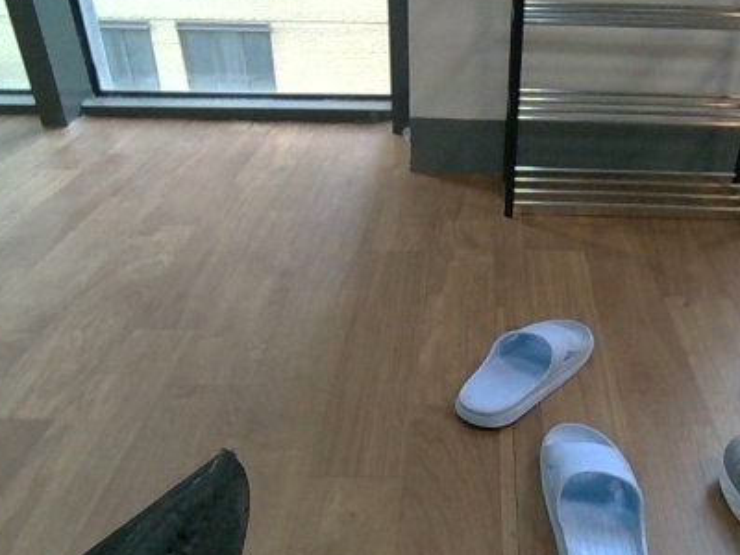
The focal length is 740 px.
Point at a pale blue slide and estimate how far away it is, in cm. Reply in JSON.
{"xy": [589, 480], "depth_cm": 74.2}
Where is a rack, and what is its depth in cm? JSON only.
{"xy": [535, 187], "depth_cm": 148.2}
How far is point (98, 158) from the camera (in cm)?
163.9
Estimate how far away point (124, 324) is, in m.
1.047
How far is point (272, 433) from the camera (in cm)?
84.7
